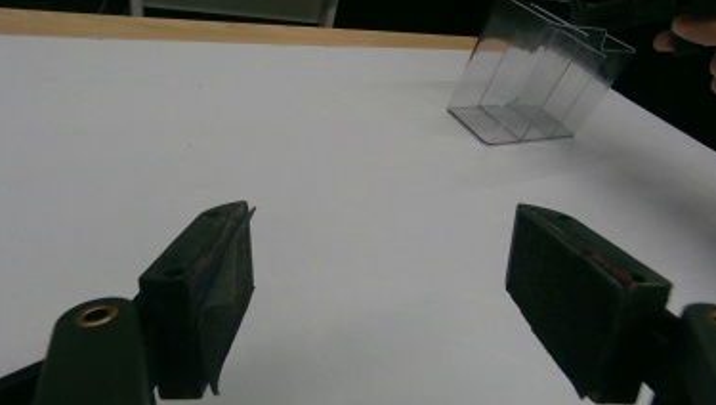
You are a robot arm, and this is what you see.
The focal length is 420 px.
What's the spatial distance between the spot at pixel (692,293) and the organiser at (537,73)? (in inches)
7.1 inches.
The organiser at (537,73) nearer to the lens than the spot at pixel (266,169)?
No.
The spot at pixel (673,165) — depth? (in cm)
43.0 centimetres.
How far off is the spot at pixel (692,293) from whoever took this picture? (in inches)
10.9 inches.
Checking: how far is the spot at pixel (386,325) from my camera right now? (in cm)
19.1 centimetres.
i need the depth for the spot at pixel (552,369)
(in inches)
7.8 inches.
